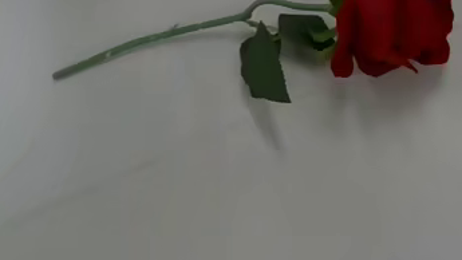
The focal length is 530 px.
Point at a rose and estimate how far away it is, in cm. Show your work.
Position in the image: (401, 8)
Endpoints: (339, 10), (453, 19)
Size in pixels = sqrt((453 - 339)^2 + (19 - 10)^2) = 114 px
Physical size: about 6.4 cm
Distance = focal length * physical size / size in pixels = 530 * 6.4 / 114 = 29.8 cm
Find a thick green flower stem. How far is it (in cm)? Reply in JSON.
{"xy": [249, 12], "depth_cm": 39.4}
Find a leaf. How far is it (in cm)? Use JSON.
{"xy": [263, 71], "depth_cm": 34.8}
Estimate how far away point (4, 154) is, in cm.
40.5
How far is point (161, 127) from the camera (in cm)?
37.7
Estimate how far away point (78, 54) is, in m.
0.425
